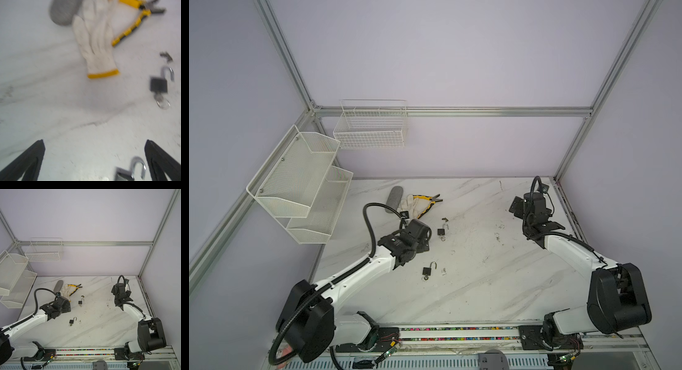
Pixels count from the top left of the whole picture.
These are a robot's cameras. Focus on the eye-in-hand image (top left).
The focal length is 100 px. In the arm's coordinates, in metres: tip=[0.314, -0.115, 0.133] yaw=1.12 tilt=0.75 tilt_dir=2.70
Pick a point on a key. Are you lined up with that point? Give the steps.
Key: at (159, 97)
Going straight down, the gripper lands at: (95, 133)
Gap right in the image ≈ 0.139 m
Gap up in the image ≈ 0.067 m
Image right, in the arm's axes = (cos(yaw), sin(yaw)) = (cos(1.12), sin(1.12)) = (0.436, 0.900)
Image up, in the arm's axes = (-sin(yaw), cos(yaw)) = (-0.900, 0.436)
Move = gap right · image right + gap up · image up = 0.139 · (0.436, 0.900) + 0.067 · (-0.900, 0.436) = (0.000, 0.154) m
Target = tip + move = (0.314, -0.115) + (0.000, 0.154) = (0.314, 0.039) m
Distance to move = √(0.000² + 0.154²) = 0.154 m
Lined up (within 0.02 m)? 0.154 ≥ 0.02, so no
